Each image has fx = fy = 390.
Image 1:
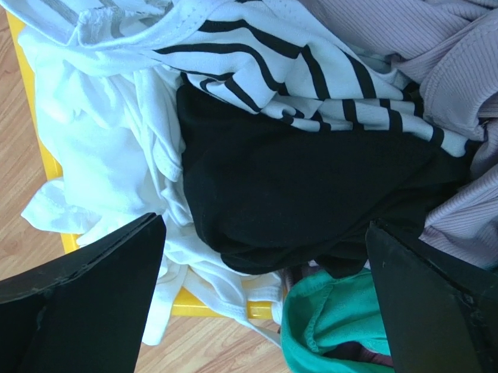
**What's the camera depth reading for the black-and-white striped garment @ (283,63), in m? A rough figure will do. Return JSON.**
{"value_m": 0.15}

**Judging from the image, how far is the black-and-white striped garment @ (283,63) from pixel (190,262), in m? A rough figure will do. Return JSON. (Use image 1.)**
{"value_m": 0.14}

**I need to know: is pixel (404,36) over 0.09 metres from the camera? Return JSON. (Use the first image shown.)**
{"value": true}

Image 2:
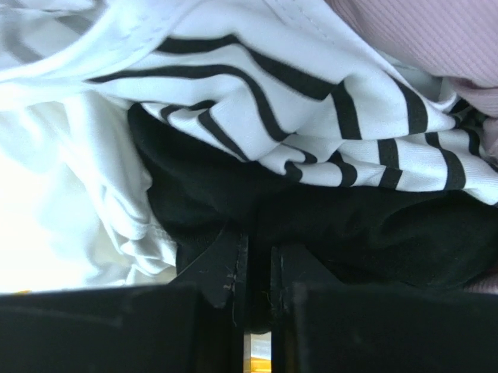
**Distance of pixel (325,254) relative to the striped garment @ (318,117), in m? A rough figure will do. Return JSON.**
{"value_m": 0.04}

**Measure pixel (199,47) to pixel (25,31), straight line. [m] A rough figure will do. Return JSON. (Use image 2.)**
{"value_m": 0.05}

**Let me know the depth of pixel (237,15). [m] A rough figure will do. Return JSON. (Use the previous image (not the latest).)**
{"value_m": 0.15}

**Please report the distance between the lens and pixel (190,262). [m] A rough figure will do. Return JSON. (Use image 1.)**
{"value_m": 0.24}

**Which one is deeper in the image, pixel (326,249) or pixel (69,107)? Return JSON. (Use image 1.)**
{"value": "pixel (69,107)"}

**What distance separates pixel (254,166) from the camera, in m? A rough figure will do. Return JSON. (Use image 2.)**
{"value_m": 0.12}

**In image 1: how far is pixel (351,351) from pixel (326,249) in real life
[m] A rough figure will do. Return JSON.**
{"value_m": 0.06}

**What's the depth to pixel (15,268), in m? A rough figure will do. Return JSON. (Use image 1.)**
{"value_m": 0.37}

